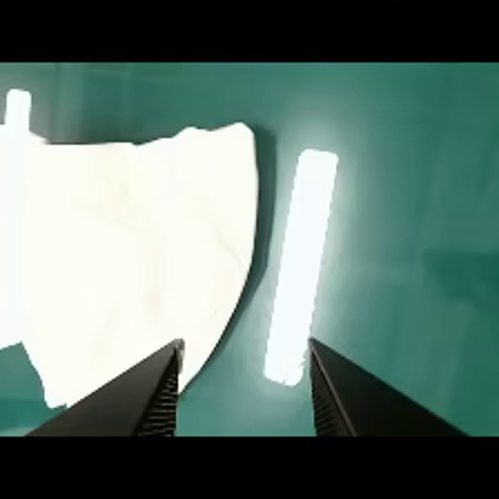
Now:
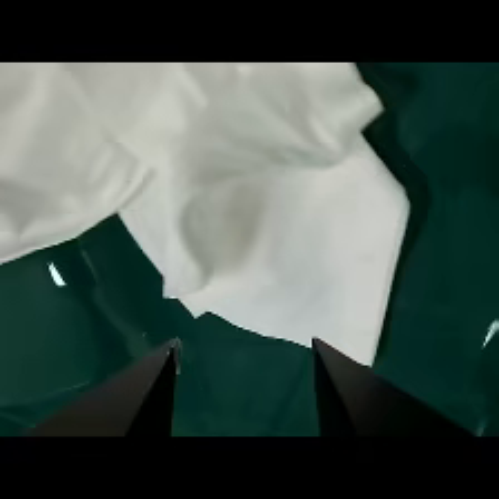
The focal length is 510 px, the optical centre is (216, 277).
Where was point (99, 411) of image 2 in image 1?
on the gripper
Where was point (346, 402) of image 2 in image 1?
on the gripper
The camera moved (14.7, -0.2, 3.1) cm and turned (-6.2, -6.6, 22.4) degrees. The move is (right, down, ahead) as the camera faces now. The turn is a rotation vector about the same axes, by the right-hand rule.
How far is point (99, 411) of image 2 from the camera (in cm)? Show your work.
In image 1: it moves with the camera, so can't triangulate
Estimated depth ≈ 11.3 cm
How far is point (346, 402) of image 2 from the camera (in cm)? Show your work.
In image 1: it moves with the camera, so can't triangulate
Estimated depth ≈ 14.0 cm
